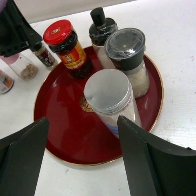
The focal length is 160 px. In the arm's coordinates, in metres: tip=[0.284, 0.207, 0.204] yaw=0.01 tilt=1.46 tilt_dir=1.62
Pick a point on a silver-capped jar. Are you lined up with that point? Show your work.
Silver-capped jar: at (109, 96)
Where the gripper would land if lowered straight down: (124, 160)
Offset right in the image ≈ 0.020 m (as if seen from straight overhead; perspective puts the point's pixel left of the landing spot)
Offset up in the image ≈ 0.040 m
Image right, in the arm's axes = (cos(yaw), sin(yaw)) = (cos(0.01), sin(0.01)) = (1.000, 0.010)
Image up, in the arm's axes = (-sin(yaw), cos(yaw)) = (-0.010, 1.000)
Move = offset right × image right + offset up × image up = 0.020 × (1.000, 0.010) + 0.040 × (-0.010, 1.000) = (0.020, 0.040) m
New position = tip + move = (0.284, 0.207) + (0.020, 0.040) = (0.304, 0.247) m
Length of the move = √(0.020² + 0.040²) = 0.045 m
Lined up (within 0.02 m)? 0.045 ≥ 0.02, so no
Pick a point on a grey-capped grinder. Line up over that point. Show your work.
Grey-capped grinder: at (126, 53)
Where the gripper would land if lowered straight down: (124, 160)
Offset right in the image ≈ 0.048 m
Offset up in the image ≈ 0.117 m
Image right, in the arm's axes = (cos(yaw), sin(yaw)) = (cos(0.01), sin(0.01)) = (1.000, 0.010)
Image up, in the arm's axes = (-sin(yaw), cos(yaw)) = (-0.010, 1.000)
Move = offset right × image right + offset up × image up = 0.048 × (1.000, 0.010) + 0.117 × (-0.010, 1.000) = (0.047, 0.117) m
New position = tip + move = (0.284, 0.207) + (0.047, 0.117) = (0.331, 0.324) m
Length of the move = √(0.047² + 0.117²) = 0.126 m
Already lined up (within 0.02 m)? 0.126 ≥ 0.02, so no
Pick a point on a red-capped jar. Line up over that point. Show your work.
Red-capped jar: at (63, 42)
Where the gripper would land if lowered straight down: (124, 160)
Offset right in the image ≈ -0.065 m
Offset up in the image ≈ 0.203 m
Image right, in the arm's axes = (cos(yaw), sin(yaw)) = (cos(0.01), sin(0.01)) = (1.000, 0.010)
Image up, in the arm's axes = (-sin(yaw), cos(yaw)) = (-0.010, 1.000)
Move = offset right × image right + offset up × image up = -0.065 × (1.000, 0.010) + 0.203 × (-0.010, 1.000) = (-0.067, 0.202) m
New position = tip + move = (0.284, 0.207) + (-0.067, 0.202) = (0.217, 0.409) m
Length of the move = √((-0.067)² + 0.202²) = 0.213 m
Already lined up (within 0.02 m)? 0.213 ≥ 0.02, so no
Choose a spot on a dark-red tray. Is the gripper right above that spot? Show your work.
Dark-red tray: at (63, 135)
Where the gripper would land if lowered straight down: (124, 160)
Offset right in the image ≈ -0.128 m
Offset up in the image ≈ 0.065 m
Image right, in the arm's axes = (cos(yaw), sin(yaw)) = (cos(0.01), sin(0.01)) = (1.000, 0.010)
Image up, in the arm's axes = (-sin(yaw), cos(yaw)) = (-0.010, 1.000)
Move = offset right × image right + offset up × image up = -0.128 × (1.000, 0.010) + 0.065 × (-0.010, 1.000) = (-0.129, 0.064) m
New position = tip + move = (0.284, 0.207) + (-0.129, 0.064) = (0.155, 0.271) m
Length of the move = √((-0.129)² + 0.064²) = 0.144 m
Lined up (within 0.02 m)? 0.144 ≥ 0.02, so no
